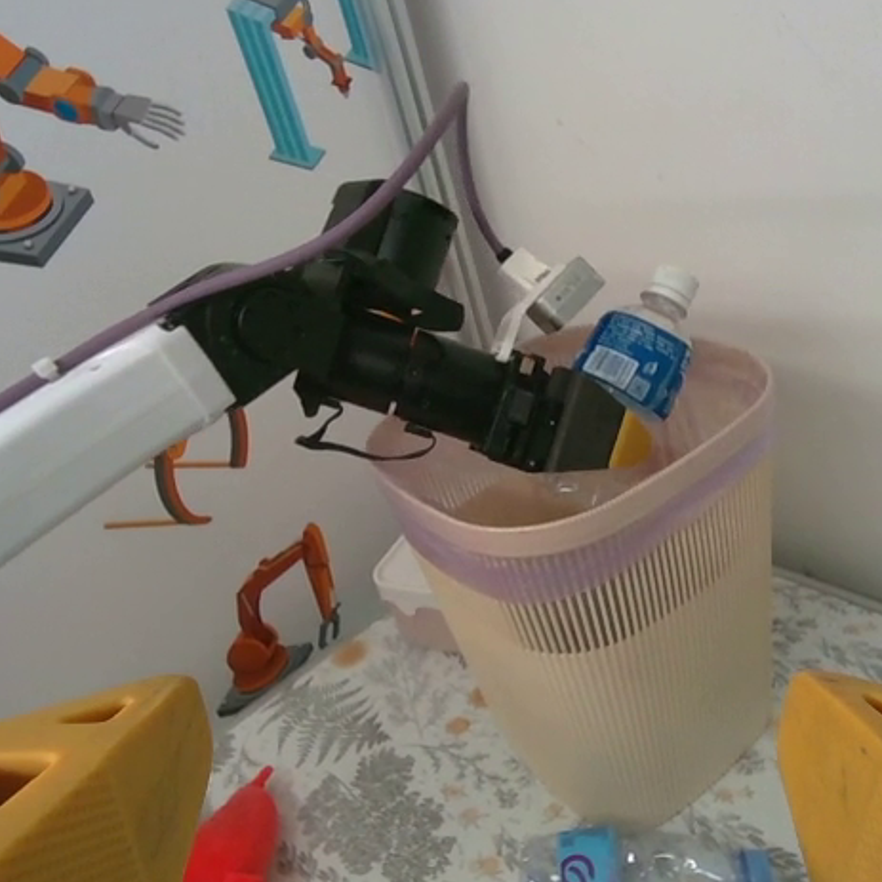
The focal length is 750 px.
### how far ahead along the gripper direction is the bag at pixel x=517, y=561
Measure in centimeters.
Approx. 27.1cm.

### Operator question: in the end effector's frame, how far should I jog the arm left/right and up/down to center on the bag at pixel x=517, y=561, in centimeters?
It's 1.4cm right and 17.0cm down in the gripper's frame.

